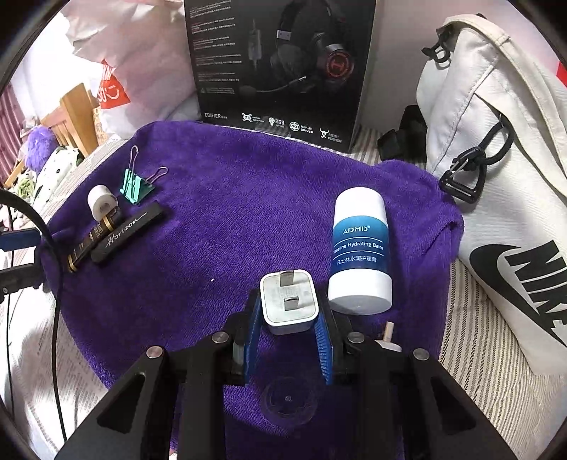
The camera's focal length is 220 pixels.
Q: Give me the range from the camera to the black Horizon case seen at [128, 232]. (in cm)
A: 14 centimetres
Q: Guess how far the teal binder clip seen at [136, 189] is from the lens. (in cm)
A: 16 centimetres
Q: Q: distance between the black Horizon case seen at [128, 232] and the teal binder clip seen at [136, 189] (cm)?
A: 5 centimetres
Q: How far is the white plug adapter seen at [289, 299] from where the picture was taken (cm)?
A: 10 centimetres
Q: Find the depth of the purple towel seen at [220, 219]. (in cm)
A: 16 centimetres
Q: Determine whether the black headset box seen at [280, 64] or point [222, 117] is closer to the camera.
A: the black headset box seen at [280, 64]
